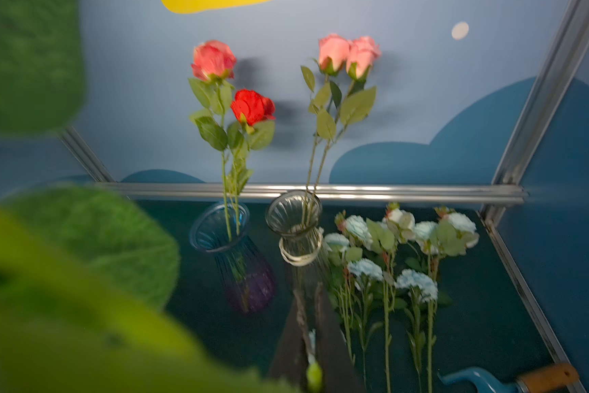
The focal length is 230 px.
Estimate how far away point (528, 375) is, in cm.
36.6
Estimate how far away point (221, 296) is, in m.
0.54
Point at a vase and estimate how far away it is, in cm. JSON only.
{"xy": [243, 267], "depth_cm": 43.4}
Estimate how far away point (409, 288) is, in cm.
45.5
